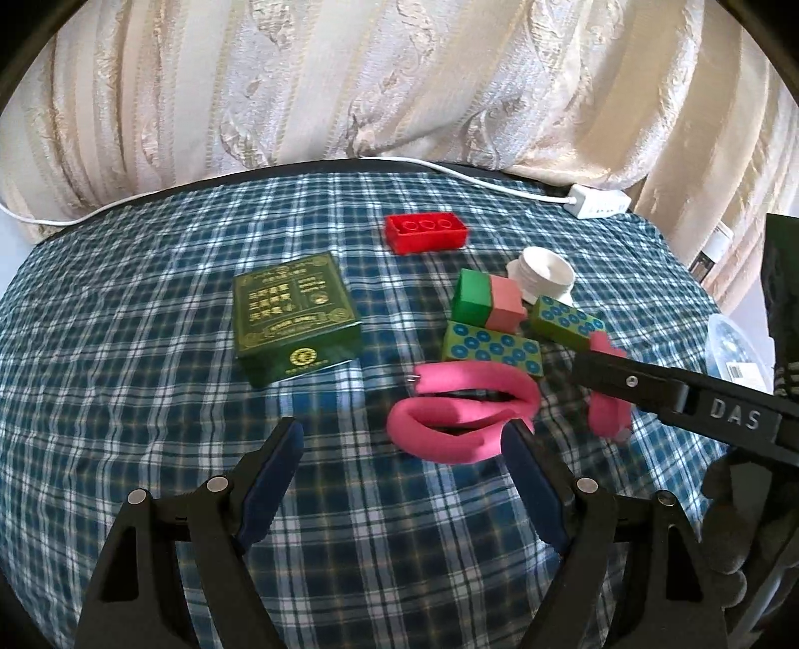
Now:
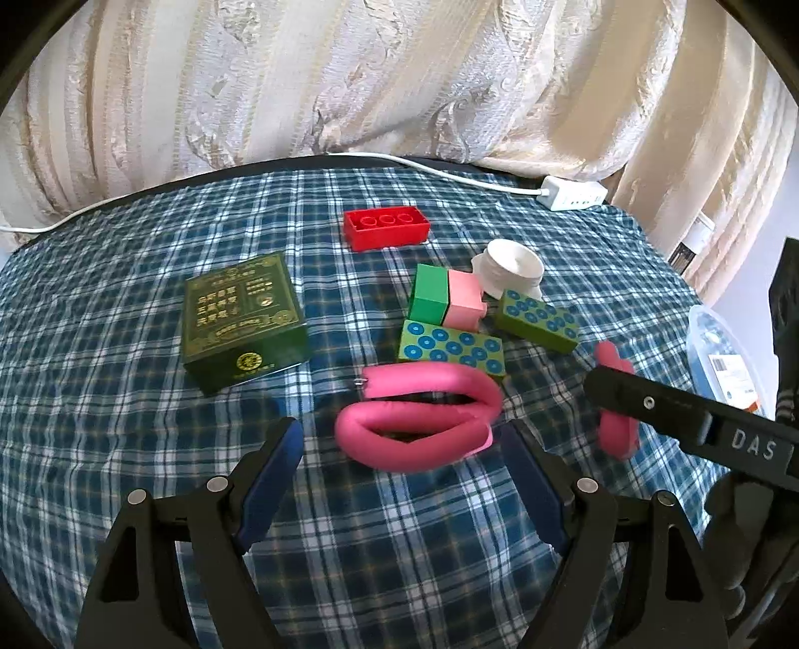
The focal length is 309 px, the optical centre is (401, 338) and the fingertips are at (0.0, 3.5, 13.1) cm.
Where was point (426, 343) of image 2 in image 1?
[470, 344]
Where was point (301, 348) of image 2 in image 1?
[349, 346]
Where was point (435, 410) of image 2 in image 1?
[480, 406]
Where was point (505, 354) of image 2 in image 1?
[542, 356]
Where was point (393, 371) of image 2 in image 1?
[442, 369]
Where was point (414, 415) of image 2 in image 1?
[461, 411]
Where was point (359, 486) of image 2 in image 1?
[408, 478]
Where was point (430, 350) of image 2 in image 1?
[475, 350]
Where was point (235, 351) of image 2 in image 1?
[291, 346]
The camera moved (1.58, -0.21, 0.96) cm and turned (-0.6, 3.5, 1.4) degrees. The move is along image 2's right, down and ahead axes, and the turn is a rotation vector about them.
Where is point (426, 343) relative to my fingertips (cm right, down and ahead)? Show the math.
Same point in image 1: (470, 344)
Lens distortion: small
With the camera's turn undone = (470, 344) rotated by (0.6, -3.5, -1.4) degrees = (451, 339)
Shift in x = 451 - 426 = 25 px
Pixels from centre = 451 - 401 = 50 px
Depth = (focal length · move right - pixels from centre · move ahead) / shift = (309 · 1.58 - 50 · 0.96) / 25 = (488.22 - 48) / 25 = 440.22 / 25 = 17.6 cm
Right of the camera = (x - centre x) · depth / focal length = (426 - 401) · 17.6 / 309 = 1.4 cm
Down from the camera = (y - centre y) · depth / focal length = (343 - 338) · 17.6 / 309 = 0.3 cm
From the fingertips = (right, down, depth) - fingertips = (1.4, 0.3, 17.6) - (0.0, 3.5, 13.1) = (1.4, -3.2, 4.5) cm
Is that point where the fingertips would close? no
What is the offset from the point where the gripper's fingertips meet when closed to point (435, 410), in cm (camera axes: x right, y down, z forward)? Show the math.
Same point in image 1: (480, 406)
Lens distortion: too large to triangulate
Depth ≈ 13.9 cm
Right of the camera = (x - centre x) · depth / focal length = (435 - 401) · 13.9 / 309 = 1.5 cm
Down from the camera = (y - centre y) · depth / focal length = (410 - 338) · 13.9 / 309 = 3.2 cm
From the fingertips = (right, down, depth) - fingertips = (1.5, 3.2, 13.9) - (0.0, 3.5, 13.1) = (1.5, -0.3, 0.8) cm
Is that point where the fingertips would close? maybe
